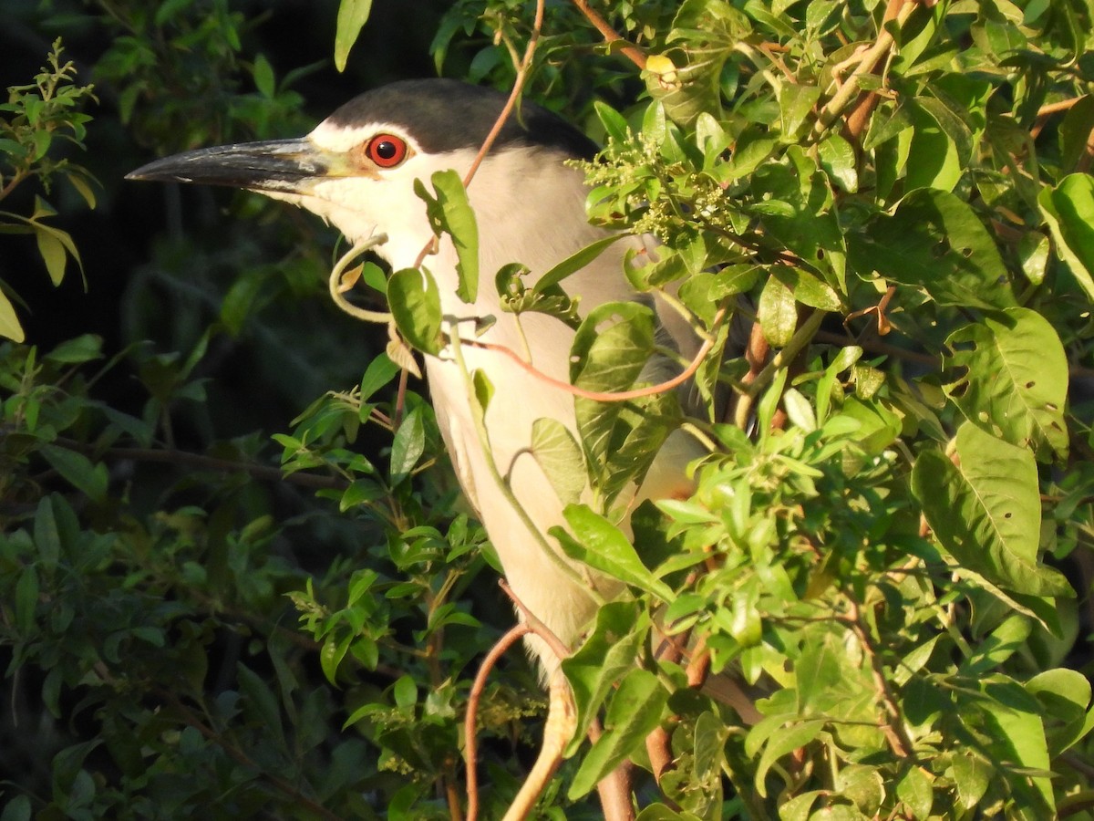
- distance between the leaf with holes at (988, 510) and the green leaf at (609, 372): 14.5 centimeters
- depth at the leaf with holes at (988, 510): 79.0 centimeters
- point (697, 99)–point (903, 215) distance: 9.8 centimeters
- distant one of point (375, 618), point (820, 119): Point (375, 618)
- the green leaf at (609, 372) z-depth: 78.2 centimeters
